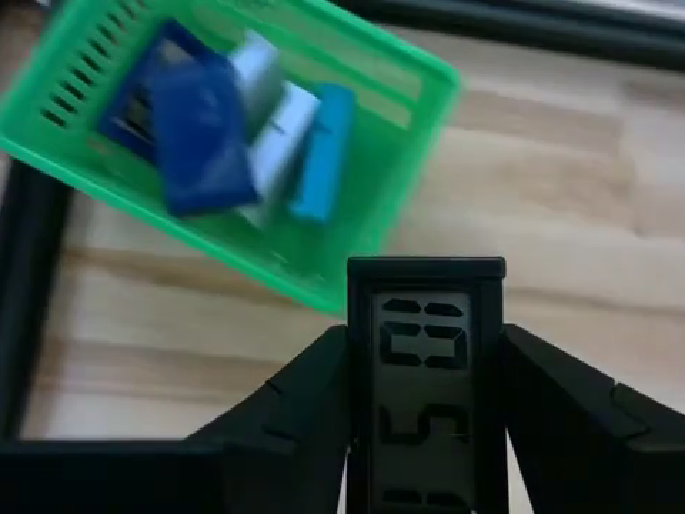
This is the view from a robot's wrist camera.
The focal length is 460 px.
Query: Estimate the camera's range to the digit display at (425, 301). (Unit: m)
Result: 0.098
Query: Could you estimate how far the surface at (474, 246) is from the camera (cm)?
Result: 23.1
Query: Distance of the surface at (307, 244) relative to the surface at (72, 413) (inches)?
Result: 5.2
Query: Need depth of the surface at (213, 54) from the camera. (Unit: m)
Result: 0.226
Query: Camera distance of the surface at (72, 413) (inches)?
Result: 8.8
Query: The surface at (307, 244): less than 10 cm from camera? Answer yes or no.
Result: No.
